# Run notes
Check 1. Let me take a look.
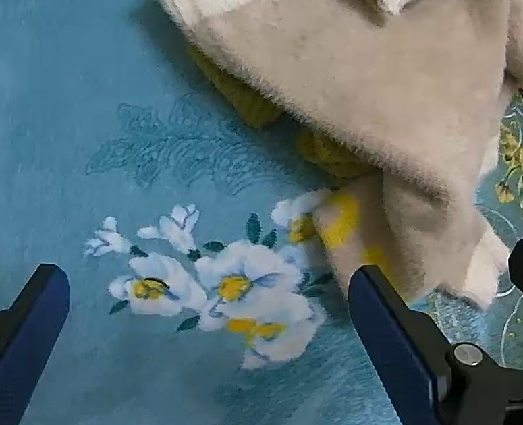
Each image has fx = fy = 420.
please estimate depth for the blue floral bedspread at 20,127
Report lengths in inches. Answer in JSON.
{"value_in": 10.9}
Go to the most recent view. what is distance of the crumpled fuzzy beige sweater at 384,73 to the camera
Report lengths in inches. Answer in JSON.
{"value_in": 11.6}
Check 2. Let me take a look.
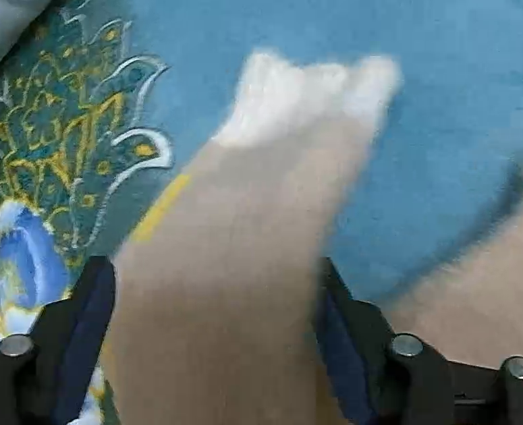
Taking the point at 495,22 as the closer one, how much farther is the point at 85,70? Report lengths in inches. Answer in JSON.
{"value_in": 2.5}
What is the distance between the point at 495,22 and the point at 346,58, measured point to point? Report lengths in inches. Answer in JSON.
{"value_in": 2.9}
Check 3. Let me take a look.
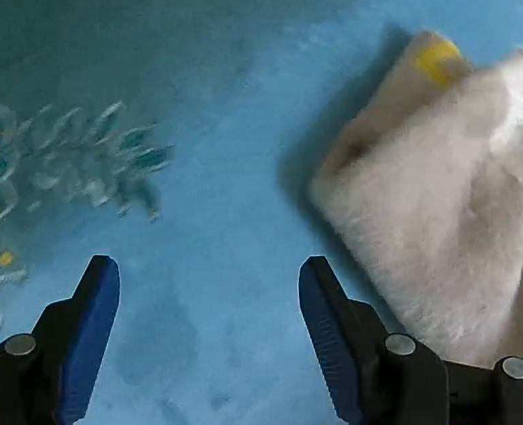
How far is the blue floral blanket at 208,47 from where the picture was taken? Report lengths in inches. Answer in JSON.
{"value_in": 9.8}
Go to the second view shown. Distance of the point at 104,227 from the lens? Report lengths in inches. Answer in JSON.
{"value_in": 8.3}
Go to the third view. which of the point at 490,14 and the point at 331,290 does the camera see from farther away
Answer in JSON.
{"value": "point at 490,14"}
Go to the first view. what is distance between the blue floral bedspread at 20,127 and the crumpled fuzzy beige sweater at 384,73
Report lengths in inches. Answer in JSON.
{"value_in": 11.3}
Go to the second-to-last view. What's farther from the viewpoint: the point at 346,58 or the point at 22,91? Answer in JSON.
{"value": "point at 22,91"}
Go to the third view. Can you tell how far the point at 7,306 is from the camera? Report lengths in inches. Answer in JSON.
{"value_in": 8.3}
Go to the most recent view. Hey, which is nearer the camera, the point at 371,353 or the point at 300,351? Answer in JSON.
{"value": "point at 371,353"}
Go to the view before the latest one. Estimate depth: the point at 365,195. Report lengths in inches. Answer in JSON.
{"value_in": 6.8}
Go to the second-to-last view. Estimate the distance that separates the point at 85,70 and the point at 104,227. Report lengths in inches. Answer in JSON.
{"value_in": 3.7}
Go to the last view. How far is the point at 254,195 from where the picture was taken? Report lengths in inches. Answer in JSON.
{"value_in": 10.7}
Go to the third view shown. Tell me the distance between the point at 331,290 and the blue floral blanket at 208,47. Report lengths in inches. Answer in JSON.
{"value_in": 7.9}
